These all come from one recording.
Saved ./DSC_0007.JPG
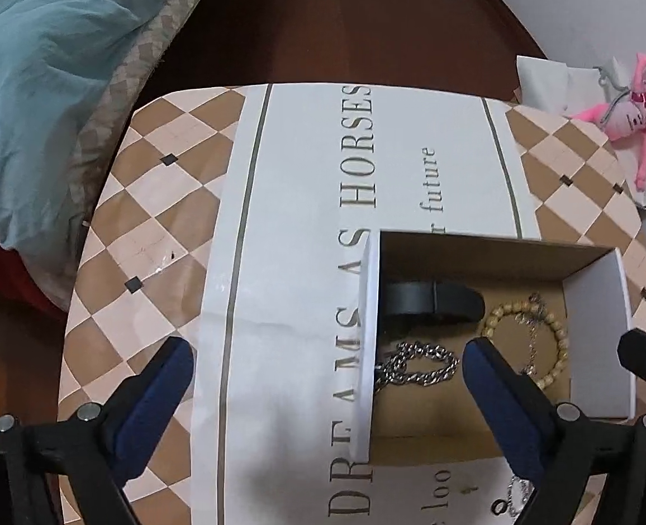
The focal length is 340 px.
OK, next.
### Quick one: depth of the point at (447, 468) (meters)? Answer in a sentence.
The point at (447, 468) appears at a camera distance of 0.196 metres.

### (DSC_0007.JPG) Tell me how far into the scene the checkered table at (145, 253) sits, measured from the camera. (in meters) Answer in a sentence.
Seen from the camera, the checkered table at (145, 253) lies at a depth of 0.253 metres.

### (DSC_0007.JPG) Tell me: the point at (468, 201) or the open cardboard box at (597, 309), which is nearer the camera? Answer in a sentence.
In the depth comparison of the point at (468, 201) and the open cardboard box at (597, 309), the closer one is the open cardboard box at (597, 309).

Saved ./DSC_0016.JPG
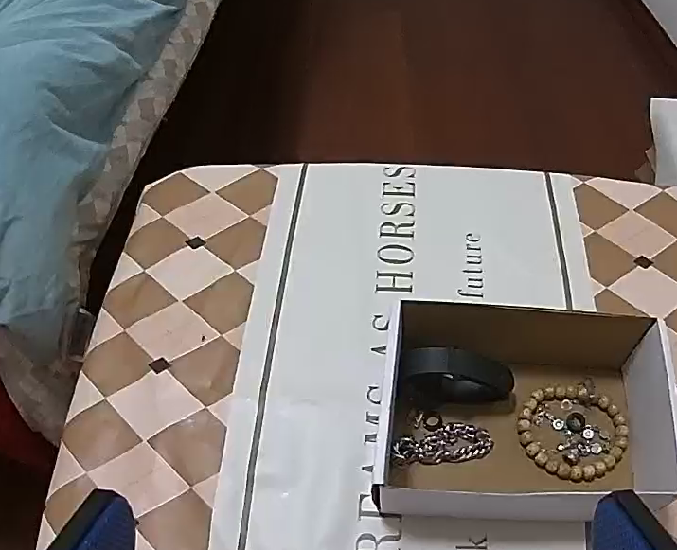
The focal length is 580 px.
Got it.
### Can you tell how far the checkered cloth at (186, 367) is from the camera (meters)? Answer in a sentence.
The camera depth at the checkered cloth at (186, 367) is 0.425 metres.

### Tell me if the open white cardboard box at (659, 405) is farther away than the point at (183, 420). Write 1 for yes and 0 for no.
0

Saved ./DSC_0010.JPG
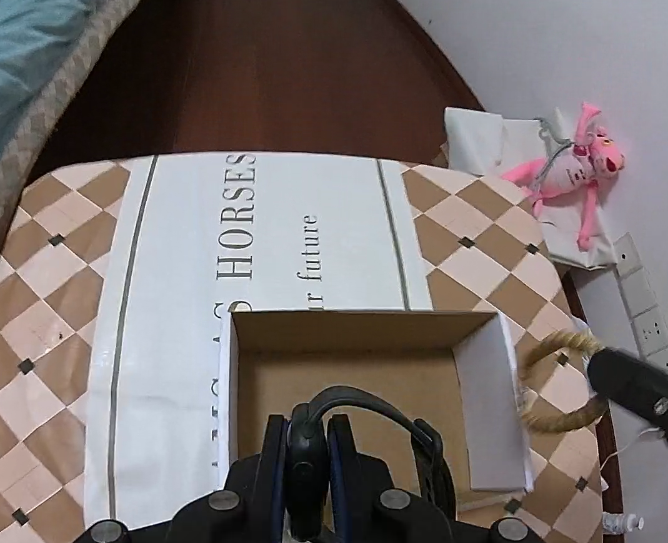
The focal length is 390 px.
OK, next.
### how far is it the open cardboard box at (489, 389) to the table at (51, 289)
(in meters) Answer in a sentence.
A string stretched from the open cardboard box at (489, 389) to the table at (51, 289) would measure 0.355 metres.

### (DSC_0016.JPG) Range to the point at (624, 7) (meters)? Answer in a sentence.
The distance from the camera to the point at (624, 7) is 1.607 metres.

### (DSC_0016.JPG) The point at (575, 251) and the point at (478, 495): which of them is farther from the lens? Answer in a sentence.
Between the point at (575, 251) and the point at (478, 495), the more distant from the lens is the point at (575, 251).

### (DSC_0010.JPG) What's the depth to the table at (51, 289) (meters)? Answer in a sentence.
The camera depth at the table at (51, 289) is 0.262 metres.

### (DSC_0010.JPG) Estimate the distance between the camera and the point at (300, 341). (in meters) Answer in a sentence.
The depth of the point at (300, 341) is 0.259 metres.

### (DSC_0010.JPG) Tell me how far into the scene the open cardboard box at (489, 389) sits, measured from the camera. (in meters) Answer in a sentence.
The distance between the lens and the open cardboard box at (489, 389) is 0.243 metres.

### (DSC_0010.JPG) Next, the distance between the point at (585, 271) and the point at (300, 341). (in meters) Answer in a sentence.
The 3D distance between the point at (585, 271) and the point at (300, 341) comes to 0.866 metres.

